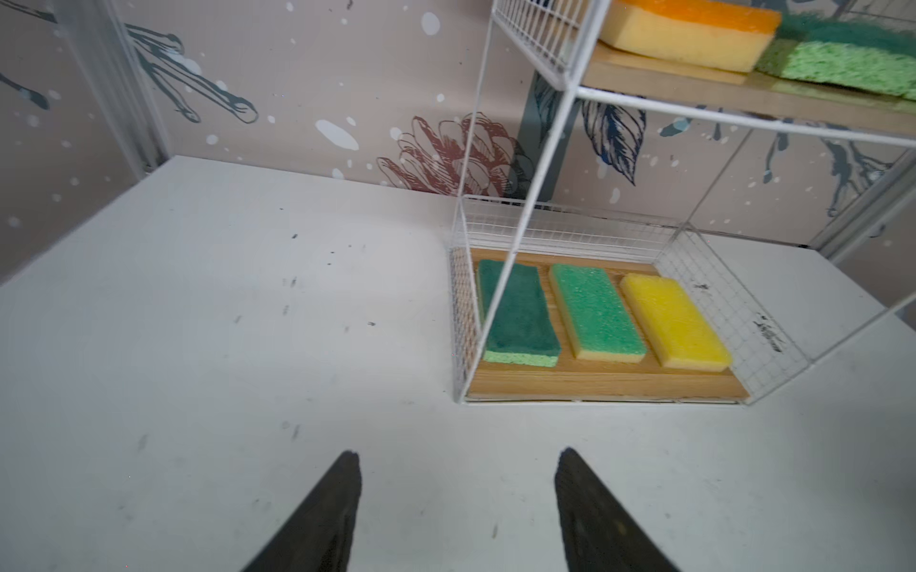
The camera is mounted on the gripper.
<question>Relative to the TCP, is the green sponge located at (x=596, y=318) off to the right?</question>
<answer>yes</answer>
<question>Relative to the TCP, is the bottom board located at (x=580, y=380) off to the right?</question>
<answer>yes</answer>
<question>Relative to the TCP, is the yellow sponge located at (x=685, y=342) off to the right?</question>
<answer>yes</answer>
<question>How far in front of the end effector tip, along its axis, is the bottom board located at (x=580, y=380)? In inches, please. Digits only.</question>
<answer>6.6</answer>
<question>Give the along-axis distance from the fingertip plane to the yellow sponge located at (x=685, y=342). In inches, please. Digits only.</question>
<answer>8.1</answer>
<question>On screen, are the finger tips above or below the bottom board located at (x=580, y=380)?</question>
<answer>below</answer>
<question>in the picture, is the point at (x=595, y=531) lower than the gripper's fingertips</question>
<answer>yes</answer>
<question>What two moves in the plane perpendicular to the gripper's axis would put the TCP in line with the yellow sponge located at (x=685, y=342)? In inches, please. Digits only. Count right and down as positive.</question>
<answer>9.5, 4.6</answer>
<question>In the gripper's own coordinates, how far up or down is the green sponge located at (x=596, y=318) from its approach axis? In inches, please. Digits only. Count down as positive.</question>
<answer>3.9</answer>
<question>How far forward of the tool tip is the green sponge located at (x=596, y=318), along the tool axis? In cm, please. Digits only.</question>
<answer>22.2</answer>
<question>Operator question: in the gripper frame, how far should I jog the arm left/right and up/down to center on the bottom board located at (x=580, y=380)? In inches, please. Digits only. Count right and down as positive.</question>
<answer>4.7, 5.0</answer>
